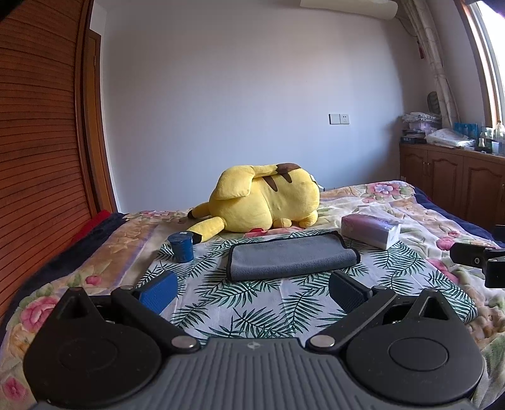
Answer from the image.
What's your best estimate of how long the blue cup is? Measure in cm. Roughly 8.1 cm.
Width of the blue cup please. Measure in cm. Probably around 5.4 cm.
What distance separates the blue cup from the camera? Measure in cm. It's 57.6 cm away.
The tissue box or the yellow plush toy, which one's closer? The tissue box, I think.
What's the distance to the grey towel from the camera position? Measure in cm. That's 55.8 cm.
